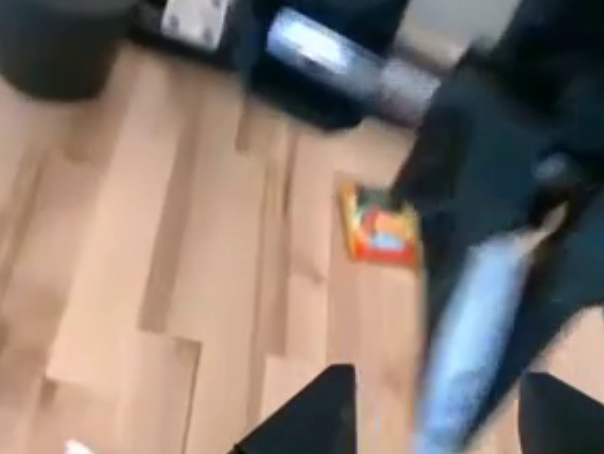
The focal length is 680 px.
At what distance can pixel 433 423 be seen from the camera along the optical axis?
15.0 centimetres

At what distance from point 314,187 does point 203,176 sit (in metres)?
0.094

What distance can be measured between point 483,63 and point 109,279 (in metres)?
0.353

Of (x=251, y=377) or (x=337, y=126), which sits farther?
(x=251, y=377)

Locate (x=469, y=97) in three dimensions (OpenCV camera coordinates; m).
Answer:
(0.040, -0.031, 0.161)

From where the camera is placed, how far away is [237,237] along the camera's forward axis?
52.5cm

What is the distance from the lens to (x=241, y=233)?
0.529 metres

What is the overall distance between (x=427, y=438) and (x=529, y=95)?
0.088 meters

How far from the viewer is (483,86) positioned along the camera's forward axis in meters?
0.164

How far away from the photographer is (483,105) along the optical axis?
0.517 feet

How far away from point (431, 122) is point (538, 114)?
0.027m

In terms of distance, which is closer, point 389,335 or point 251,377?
point 251,377

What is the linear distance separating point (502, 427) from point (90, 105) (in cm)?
40.5

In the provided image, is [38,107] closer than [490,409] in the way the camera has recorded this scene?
No

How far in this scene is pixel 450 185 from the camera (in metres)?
0.164

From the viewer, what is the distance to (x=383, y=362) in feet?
1.622

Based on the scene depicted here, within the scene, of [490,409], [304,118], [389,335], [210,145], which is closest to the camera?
[490,409]

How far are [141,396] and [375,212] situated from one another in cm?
25.7

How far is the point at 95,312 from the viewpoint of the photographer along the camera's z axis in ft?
1.478

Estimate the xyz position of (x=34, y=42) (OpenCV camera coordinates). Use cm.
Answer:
(-18.3, -12.6, 50.4)

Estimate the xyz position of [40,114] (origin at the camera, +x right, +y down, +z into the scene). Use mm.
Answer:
(-192, -83, 538)

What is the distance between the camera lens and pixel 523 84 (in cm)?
16.7

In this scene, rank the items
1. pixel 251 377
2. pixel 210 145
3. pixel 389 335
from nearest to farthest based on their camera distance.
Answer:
pixel 251 377 < pixel 389 335 < pixel 210 145
